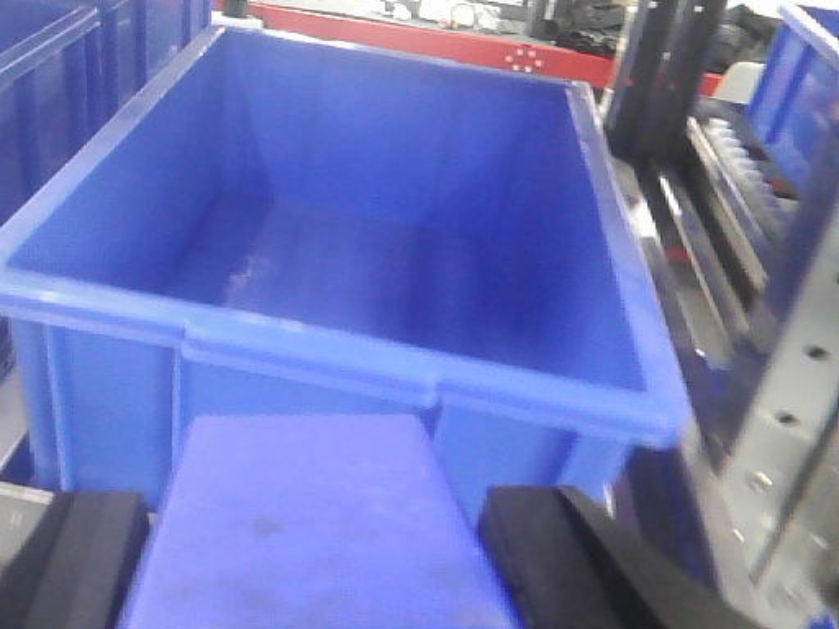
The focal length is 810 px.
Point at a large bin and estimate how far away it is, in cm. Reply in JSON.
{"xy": [793, 104], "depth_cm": 104.2}
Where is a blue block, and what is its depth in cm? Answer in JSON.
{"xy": [317, 597], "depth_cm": 8.2}
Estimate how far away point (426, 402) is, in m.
0.372
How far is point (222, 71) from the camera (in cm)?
76.0
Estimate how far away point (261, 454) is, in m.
0.108
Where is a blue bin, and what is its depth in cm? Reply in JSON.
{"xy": [312, 226], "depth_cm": 80.3}
